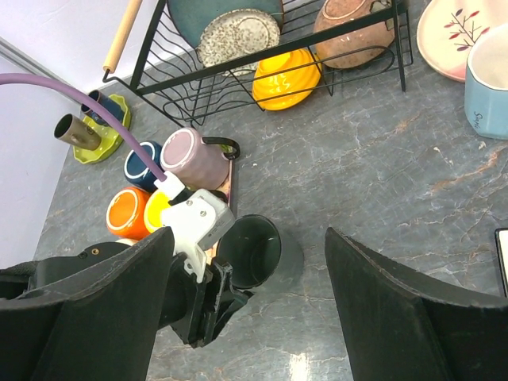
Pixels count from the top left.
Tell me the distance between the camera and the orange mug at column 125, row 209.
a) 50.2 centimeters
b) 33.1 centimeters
a)

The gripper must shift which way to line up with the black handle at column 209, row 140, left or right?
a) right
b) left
b)

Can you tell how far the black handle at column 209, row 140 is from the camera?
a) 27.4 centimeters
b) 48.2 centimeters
b)

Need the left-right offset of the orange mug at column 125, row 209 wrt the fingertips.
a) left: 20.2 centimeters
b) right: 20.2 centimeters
a)

